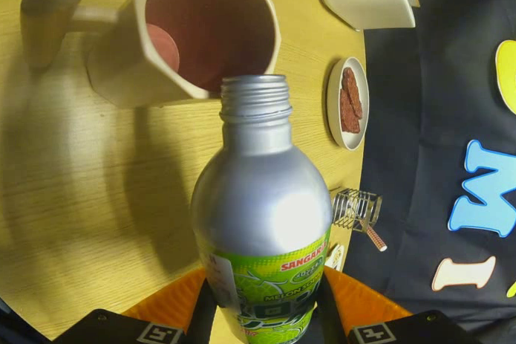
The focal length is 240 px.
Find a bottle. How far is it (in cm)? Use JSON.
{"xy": [259, 196], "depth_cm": 8.5}
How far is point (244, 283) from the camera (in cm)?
9.5
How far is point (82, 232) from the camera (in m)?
0.16
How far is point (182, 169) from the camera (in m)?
0.23
